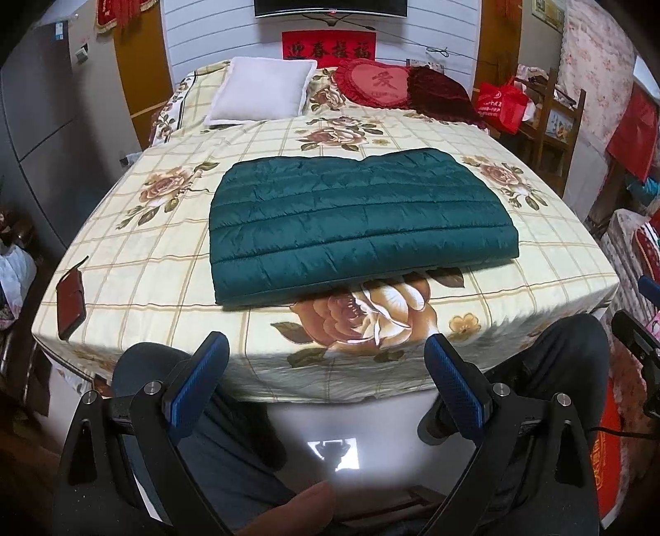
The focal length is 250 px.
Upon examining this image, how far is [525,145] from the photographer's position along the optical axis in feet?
3.16

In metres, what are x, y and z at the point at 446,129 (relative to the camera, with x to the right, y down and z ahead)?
(0.457, -0.553, 0.791)

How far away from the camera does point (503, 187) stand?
0.51 m

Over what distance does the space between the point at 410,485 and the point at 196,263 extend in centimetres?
70.7

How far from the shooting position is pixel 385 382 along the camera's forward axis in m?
0.39

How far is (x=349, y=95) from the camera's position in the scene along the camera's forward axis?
39.40 inches

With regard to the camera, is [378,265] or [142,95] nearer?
[378,265]

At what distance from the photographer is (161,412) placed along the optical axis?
60 millimetres

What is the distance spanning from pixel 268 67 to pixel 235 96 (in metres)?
0.18

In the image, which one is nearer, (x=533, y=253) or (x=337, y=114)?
(x=533, y=253)

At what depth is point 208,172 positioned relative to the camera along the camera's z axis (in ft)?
1.83

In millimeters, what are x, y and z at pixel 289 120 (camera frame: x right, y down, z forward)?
(-136, -558, 803)

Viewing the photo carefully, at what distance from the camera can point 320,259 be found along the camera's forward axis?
283 millimetres

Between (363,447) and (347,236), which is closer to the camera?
(347,236)

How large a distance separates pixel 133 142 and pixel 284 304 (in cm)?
159.7

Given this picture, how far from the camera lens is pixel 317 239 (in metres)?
0.29

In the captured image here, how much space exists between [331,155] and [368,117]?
420 millimetres
